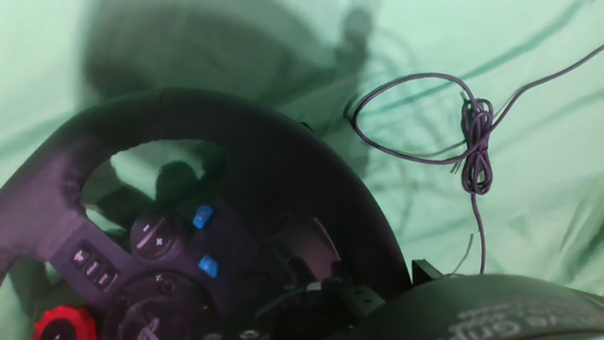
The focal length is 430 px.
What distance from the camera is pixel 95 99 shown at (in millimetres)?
323

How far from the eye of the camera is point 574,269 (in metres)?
0.567

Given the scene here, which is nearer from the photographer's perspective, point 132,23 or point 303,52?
point 132,23

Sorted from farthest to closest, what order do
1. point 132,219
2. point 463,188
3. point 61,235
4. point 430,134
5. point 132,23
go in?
1. point 463,188
2. point 430,134
3. point 132,219
4. point 132,23
5. point 61,235

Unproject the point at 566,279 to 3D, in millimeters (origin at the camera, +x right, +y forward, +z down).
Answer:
(344, 571, 143)

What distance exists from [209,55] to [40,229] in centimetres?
16.7

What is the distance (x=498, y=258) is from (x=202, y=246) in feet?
1.322

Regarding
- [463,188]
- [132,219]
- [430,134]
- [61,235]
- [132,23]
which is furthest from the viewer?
[463,188]

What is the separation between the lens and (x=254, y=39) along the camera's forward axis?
0.333 metres

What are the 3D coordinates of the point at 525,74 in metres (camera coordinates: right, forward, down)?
(0.208, 0.412, -0.093)

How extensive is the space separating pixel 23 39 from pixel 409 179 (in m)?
0.344

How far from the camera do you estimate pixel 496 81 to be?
0.407 m

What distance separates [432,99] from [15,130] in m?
0.345

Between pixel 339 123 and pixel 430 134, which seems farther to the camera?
pixel 430 134

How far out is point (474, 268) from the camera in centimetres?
51.5

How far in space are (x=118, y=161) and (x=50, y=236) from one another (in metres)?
0.100

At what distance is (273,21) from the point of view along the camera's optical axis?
0.330 m

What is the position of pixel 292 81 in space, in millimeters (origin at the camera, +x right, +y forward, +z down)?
(-14, 357, -75)

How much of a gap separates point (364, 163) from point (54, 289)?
30.0cm

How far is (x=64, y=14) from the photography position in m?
0.293

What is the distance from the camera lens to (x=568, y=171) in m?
0.484

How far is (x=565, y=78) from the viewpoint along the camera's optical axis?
0.426 metres

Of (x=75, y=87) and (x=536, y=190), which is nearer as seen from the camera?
(x=75, y=87)
